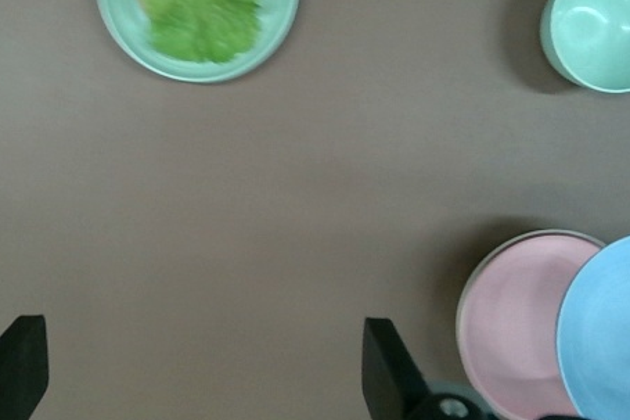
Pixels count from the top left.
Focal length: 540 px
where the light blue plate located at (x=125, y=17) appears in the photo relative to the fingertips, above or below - above
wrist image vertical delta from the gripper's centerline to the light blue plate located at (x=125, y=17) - up 0.160m
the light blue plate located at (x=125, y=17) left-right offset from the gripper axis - left 0.105m
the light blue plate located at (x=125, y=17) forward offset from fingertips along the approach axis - 0.392m
